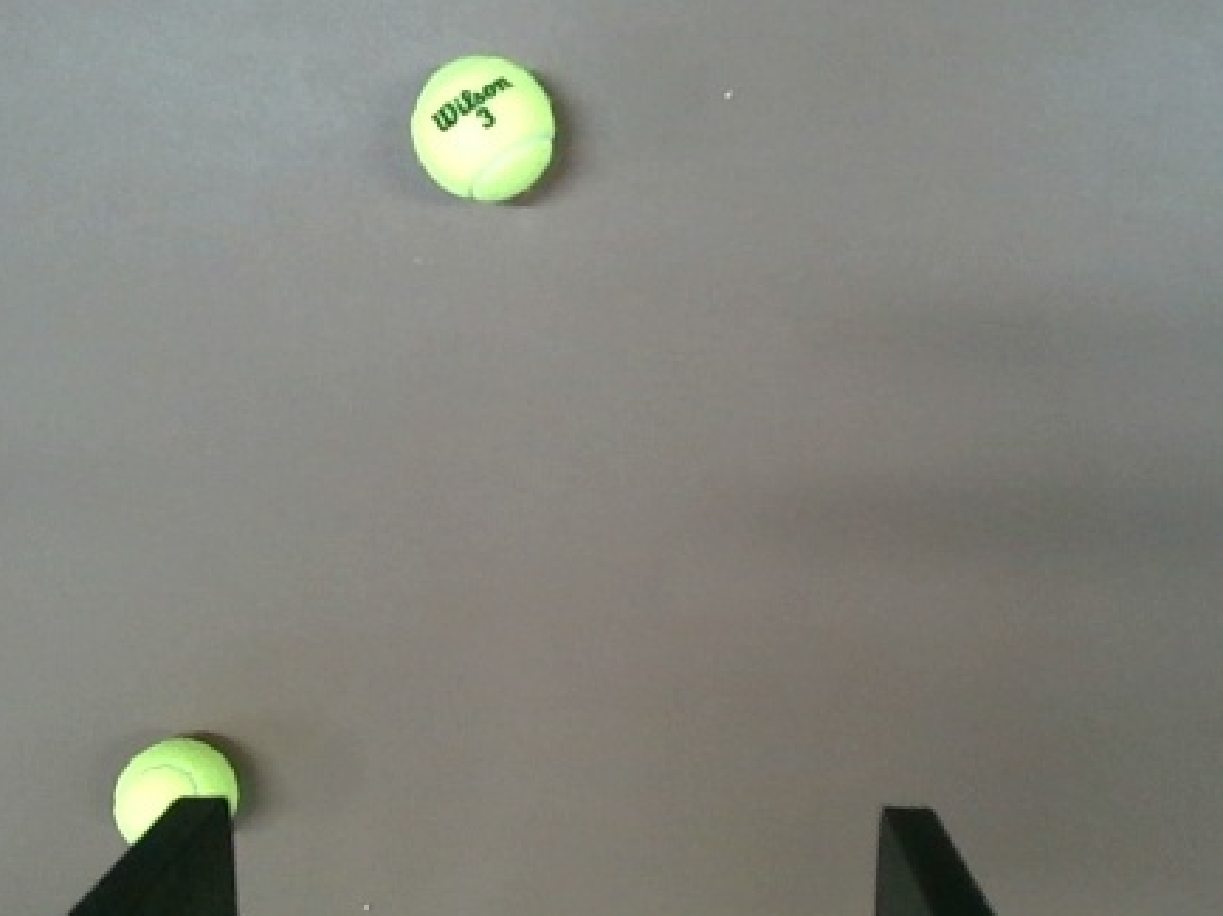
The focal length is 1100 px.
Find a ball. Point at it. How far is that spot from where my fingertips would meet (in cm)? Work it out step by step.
Where the fingertips would meet: at (557, 867), depth ~ 16.4 cm
Ball: at (483, 125), depth ~ 51.1 cm
Ahead = object depth - fingertip depth = 51.1 - 16.4 = 34.7 cm
Right of the fingertips ~ -5.6 cm
Down from the fingertips ~ -21.6 cm
Distance = sqrt(ahead**2 + right**2 + down**2) = sqrt(34.7**2 + (-5.6)**2 + (-21.6)**2) = 41.3 cm
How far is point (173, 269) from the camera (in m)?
0.594
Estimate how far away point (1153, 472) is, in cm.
59.9
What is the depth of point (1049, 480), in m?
0.602
